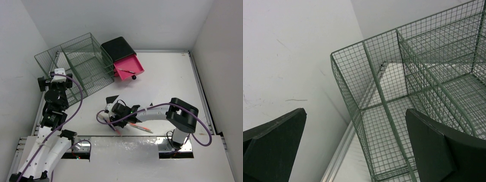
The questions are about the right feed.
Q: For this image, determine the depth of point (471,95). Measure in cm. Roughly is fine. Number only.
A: 50
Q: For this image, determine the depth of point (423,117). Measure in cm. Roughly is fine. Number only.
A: 12
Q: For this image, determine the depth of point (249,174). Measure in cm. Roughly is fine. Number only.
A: 7
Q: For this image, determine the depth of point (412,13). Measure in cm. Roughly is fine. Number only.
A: 63
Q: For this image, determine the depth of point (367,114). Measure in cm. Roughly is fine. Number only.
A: 58
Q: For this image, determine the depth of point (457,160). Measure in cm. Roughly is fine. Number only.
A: 7
